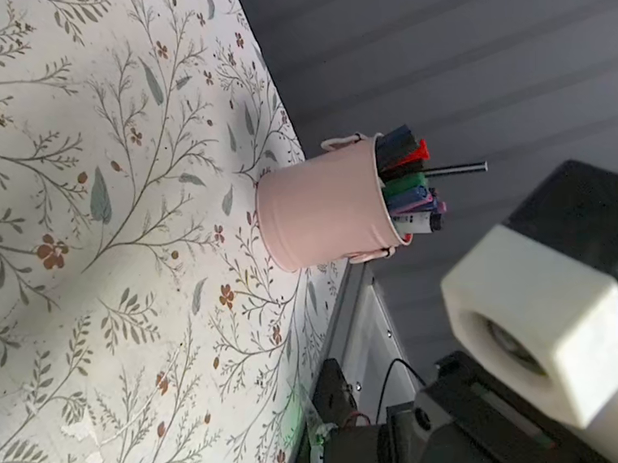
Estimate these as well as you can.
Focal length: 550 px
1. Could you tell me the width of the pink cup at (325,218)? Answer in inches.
4.4 in
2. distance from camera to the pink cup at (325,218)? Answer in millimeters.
463 mm
